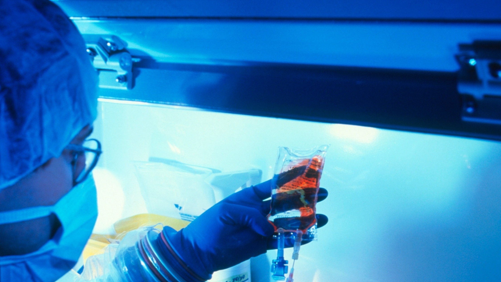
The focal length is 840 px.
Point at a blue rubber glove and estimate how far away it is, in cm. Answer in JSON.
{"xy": [227, 232], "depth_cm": 97.9}
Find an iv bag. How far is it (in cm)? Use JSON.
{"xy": [296, 189], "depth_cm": 96.6}
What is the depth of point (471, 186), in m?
0.986
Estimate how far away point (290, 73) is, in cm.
77.2
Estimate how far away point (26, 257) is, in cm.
78.0
